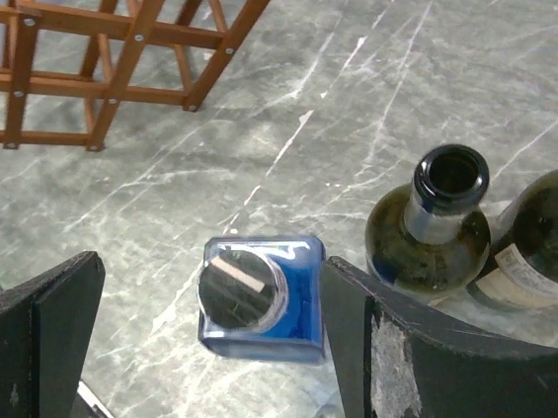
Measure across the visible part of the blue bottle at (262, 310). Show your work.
Actual span ≈ 5.8 cm
Opposite edges: (262, 236), (262, 359)
Span in pixels = 359 - 236 = 123 px
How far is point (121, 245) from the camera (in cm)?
55.6
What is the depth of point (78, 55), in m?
0.687
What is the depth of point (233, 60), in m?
0.585
